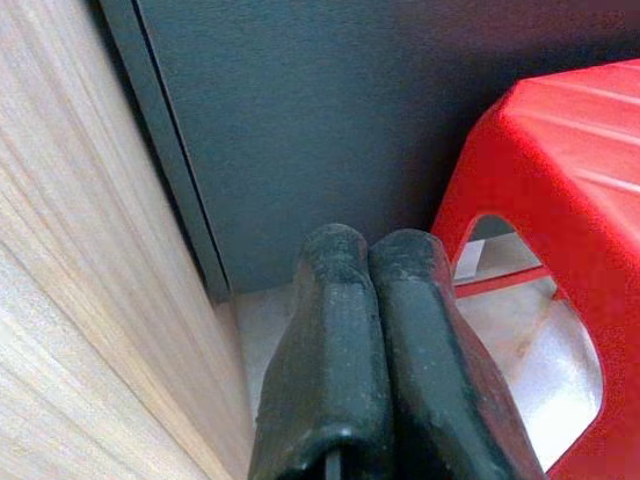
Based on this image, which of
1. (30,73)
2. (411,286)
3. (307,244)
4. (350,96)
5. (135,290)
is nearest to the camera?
(411,286)

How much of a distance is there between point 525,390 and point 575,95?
0.475m

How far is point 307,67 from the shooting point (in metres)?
0.333

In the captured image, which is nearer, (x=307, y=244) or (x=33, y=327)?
(x=307, y=244)

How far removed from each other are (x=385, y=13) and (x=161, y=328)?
0.254 metres

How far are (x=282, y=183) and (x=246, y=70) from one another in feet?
0.362

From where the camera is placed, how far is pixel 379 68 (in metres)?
0.347

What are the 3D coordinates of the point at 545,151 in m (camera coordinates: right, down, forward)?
(0.146, -0.058, 0.302)

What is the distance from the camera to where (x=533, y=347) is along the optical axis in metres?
0.716

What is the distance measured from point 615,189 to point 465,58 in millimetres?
151

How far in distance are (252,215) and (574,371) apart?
1.815 feet

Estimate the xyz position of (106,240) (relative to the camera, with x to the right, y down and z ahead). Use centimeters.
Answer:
(-10.5, 0.0, 23.4)

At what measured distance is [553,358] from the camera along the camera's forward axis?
27.67 inches

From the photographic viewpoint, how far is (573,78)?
355mm

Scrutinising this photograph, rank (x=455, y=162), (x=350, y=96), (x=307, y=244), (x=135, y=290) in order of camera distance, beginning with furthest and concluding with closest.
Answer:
(x=455, y=162), (x=350, y=96), (x=135, y=290), (x=307, y=244)

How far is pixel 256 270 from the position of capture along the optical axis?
490 mm

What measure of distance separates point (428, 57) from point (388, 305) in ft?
1.061

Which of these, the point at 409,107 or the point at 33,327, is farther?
the point at 409,107

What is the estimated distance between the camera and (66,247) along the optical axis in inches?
7.54

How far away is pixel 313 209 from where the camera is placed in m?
0.441

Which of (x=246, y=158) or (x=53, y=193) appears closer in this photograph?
(x=53, y=193)

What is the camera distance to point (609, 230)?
256mm

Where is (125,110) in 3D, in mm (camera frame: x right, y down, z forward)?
(-128, -85, 311)
